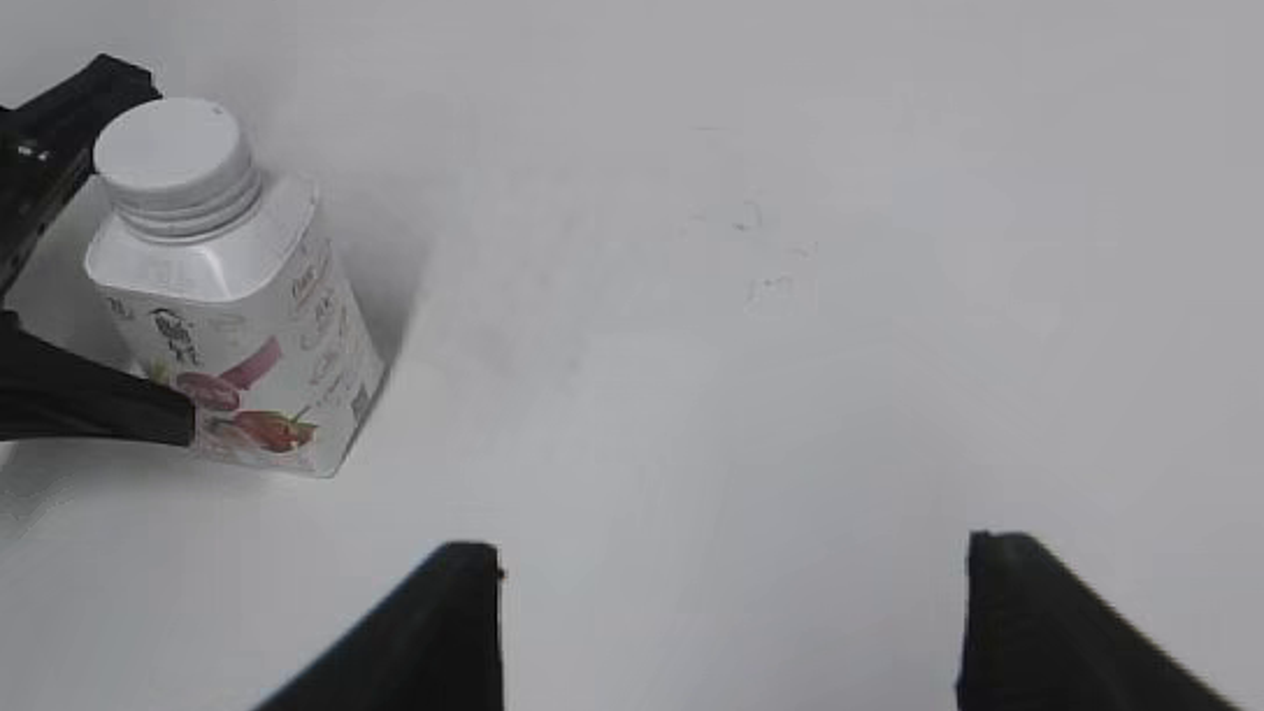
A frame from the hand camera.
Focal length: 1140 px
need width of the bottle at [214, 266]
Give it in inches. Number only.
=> 2.5
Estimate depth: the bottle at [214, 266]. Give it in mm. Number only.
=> 307
